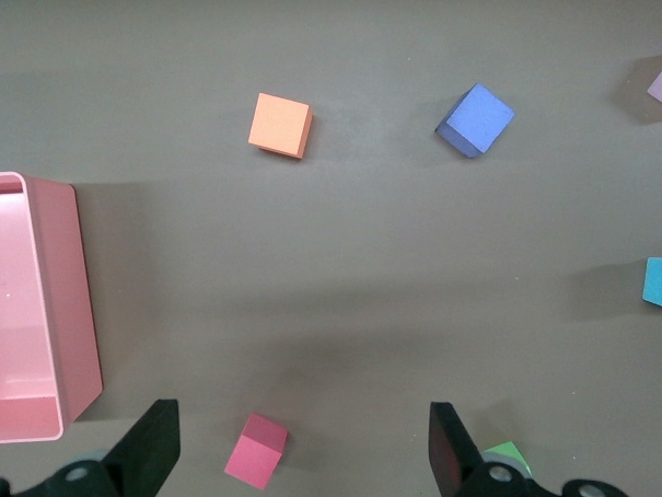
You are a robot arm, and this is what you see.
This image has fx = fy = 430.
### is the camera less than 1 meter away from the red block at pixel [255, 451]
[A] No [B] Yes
B

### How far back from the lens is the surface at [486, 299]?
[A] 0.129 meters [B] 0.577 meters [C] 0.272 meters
B

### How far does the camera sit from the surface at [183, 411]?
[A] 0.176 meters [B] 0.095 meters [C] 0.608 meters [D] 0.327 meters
C

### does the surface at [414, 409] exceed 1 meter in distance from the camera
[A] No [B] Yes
A

